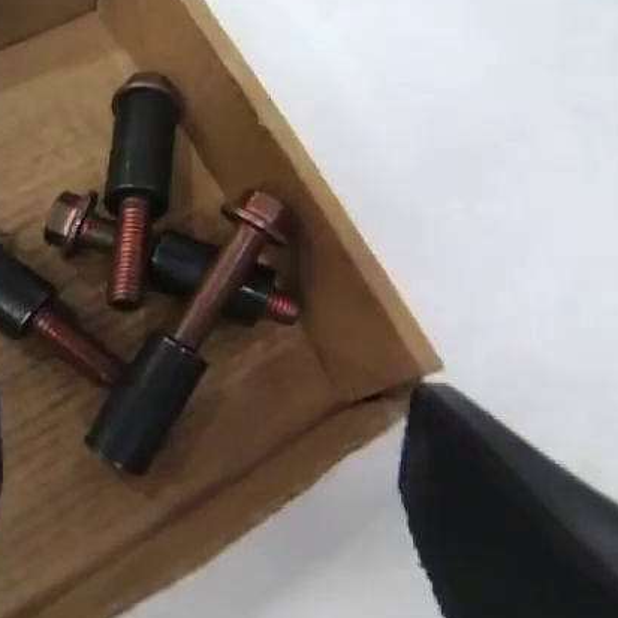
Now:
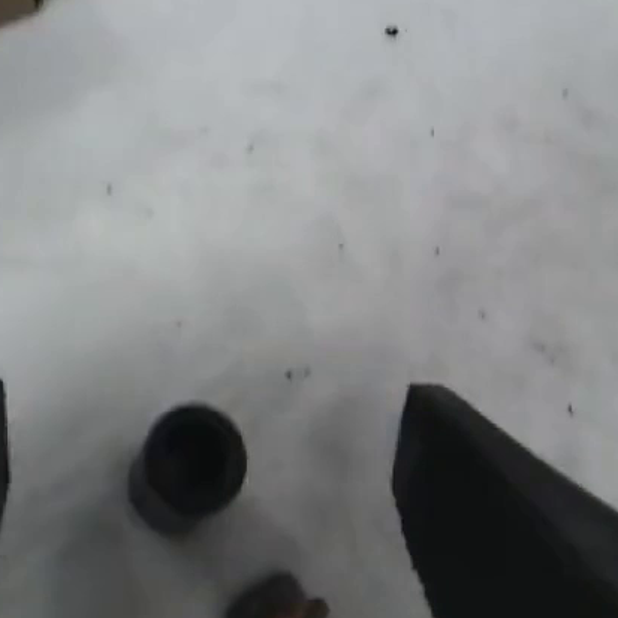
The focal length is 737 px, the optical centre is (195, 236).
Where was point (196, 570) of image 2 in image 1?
out of view
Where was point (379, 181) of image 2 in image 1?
out of view
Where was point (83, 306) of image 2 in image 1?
out of view
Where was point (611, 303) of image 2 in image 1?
out of view
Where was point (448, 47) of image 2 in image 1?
out of view
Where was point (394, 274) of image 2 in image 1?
out of view
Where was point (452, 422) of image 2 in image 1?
on the gripper
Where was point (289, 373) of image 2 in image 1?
out of view
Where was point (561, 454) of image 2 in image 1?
out of view
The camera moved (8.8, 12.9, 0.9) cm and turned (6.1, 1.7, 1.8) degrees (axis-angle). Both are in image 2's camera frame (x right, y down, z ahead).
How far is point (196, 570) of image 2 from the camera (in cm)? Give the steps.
Same point in image 1: out of view, so can't triangulate
Depth by eye: about 14.4 cm
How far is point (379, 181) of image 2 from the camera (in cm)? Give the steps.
Same point in image 1: out of view, so can't triangulate
Depth by eye: about 19.1 cm
